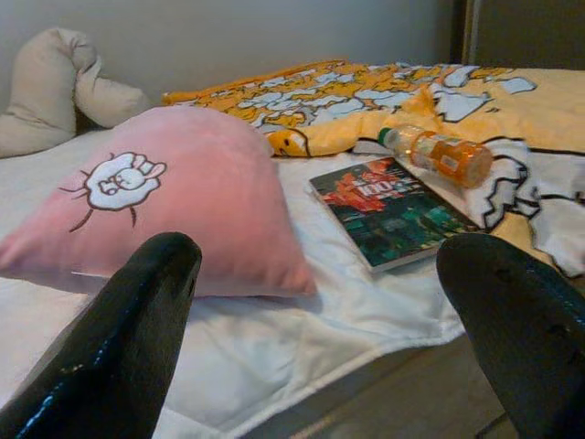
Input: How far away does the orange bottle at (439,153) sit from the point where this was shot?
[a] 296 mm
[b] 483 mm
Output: [b]
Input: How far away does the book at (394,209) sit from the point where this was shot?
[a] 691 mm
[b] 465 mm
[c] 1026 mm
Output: [b]
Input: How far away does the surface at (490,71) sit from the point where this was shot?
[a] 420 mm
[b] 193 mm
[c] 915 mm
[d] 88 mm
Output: [c]
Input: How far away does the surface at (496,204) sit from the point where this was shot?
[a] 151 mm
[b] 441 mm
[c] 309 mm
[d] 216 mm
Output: [b]
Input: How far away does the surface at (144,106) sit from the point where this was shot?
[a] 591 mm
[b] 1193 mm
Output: [b]
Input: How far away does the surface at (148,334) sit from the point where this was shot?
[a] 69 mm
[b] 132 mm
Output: [a]
